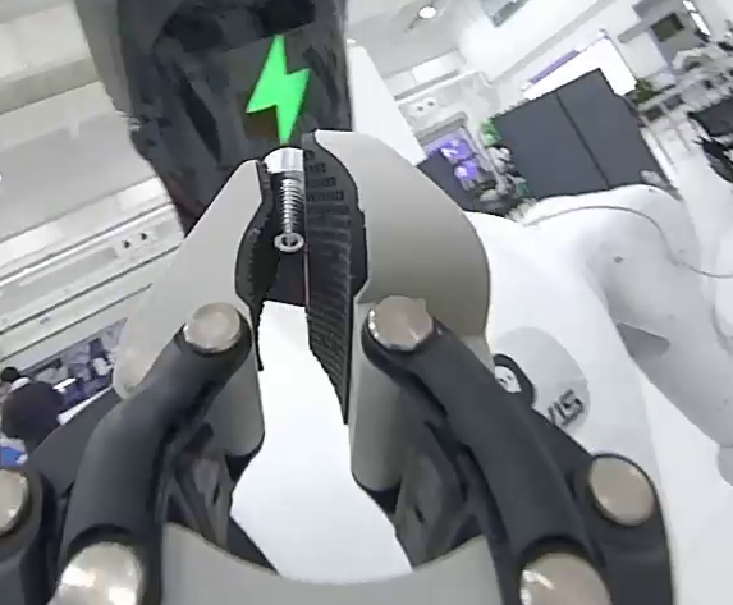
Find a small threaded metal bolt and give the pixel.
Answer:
[288, 200]

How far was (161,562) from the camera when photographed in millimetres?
66

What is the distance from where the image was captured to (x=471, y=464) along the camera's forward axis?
77 mm

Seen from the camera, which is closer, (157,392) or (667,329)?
(157,392)

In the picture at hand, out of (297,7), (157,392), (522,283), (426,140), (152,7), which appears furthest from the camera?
(426,140)

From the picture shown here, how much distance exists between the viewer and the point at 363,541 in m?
0.314

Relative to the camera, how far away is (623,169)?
3.701 m

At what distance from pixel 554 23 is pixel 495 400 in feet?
21.046

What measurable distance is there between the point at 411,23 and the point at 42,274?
14.413ft

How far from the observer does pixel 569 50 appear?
560.0cm

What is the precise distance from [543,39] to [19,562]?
6388mm

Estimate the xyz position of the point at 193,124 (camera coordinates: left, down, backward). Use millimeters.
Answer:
(109, -106, -355)

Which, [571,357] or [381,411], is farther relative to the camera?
[571,357]

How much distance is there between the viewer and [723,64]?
136.54 inches

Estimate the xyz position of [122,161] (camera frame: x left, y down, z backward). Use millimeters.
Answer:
(2480, -1363, -5802)

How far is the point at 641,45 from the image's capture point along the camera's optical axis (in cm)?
530.5

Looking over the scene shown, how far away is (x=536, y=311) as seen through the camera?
0.364 metres

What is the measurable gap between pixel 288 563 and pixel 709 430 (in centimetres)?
42.7
